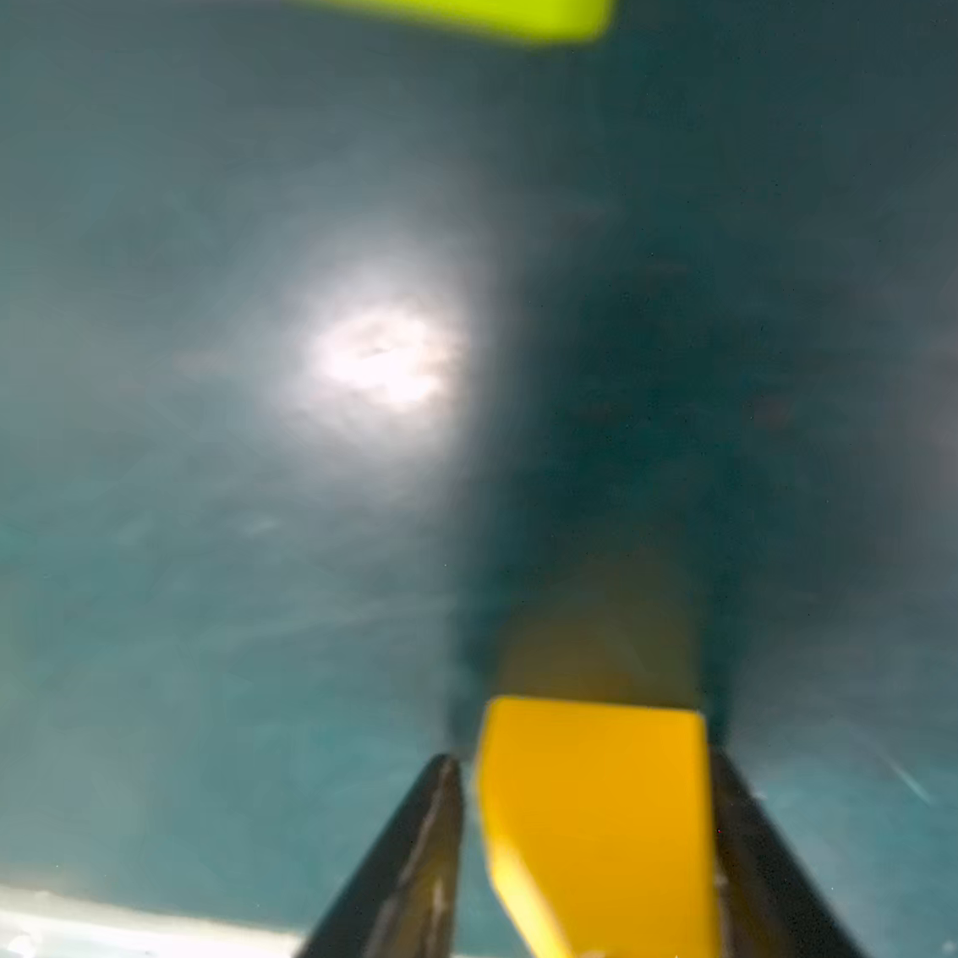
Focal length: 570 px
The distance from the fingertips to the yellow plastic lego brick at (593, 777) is 20 mm.
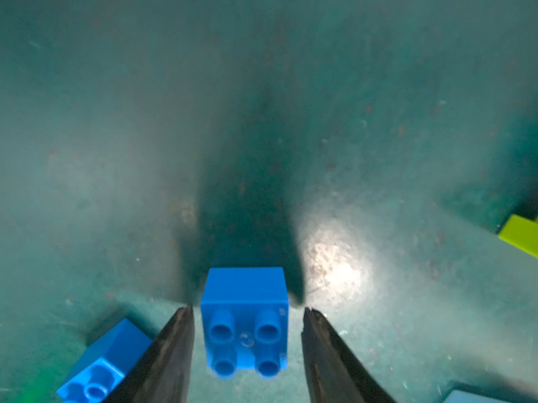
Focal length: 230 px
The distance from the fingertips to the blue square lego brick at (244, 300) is 23 mm.
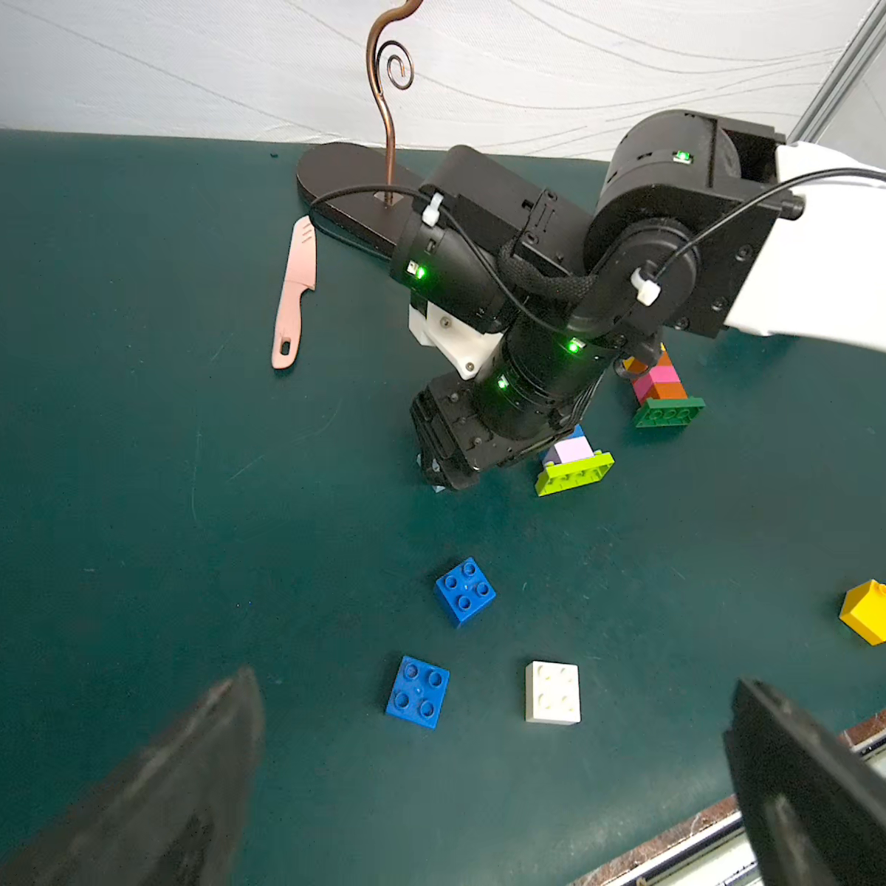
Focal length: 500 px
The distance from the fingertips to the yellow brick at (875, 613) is 447 mm.
